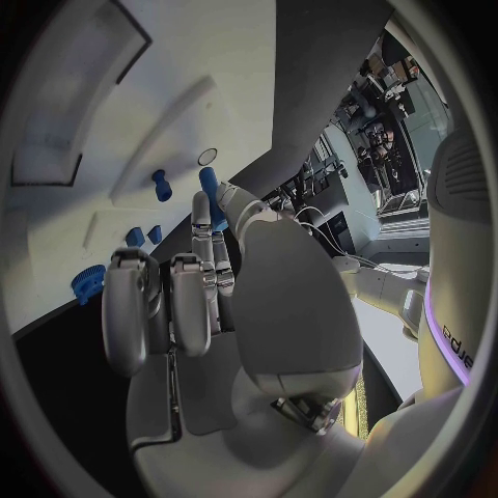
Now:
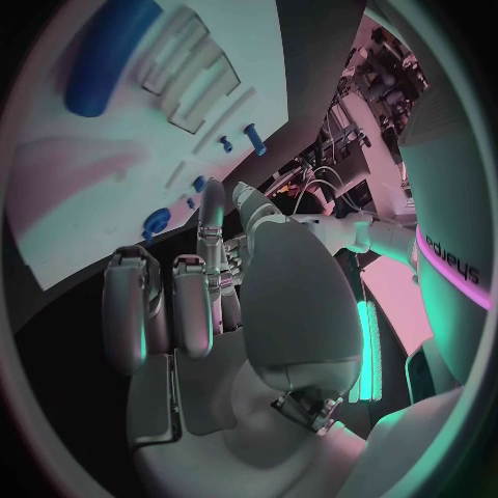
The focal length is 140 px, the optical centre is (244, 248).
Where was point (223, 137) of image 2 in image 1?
[158, 173]
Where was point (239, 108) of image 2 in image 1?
[179, 119]
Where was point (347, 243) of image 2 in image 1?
hidden
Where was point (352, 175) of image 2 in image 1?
[330, 206]
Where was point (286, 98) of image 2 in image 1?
[272, 112]
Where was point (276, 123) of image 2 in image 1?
[254, 151]
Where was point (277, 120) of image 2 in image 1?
[255, 147]
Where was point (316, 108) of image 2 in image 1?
[307, 135]
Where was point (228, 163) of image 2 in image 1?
[182, 205]
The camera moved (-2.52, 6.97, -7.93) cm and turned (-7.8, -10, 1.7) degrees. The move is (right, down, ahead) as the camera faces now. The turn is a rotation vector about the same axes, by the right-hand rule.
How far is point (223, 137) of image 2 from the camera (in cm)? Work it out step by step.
Same point in image 1: (158, 173)
Lens distortion: too large to triangulate
Estimated depth ≈ 18.2 cm
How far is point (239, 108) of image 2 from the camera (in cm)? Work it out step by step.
Same point in image 1: (179, 119)
Lens distortion: too large to triangulate
Estimated depth ≈ 14.7 cm
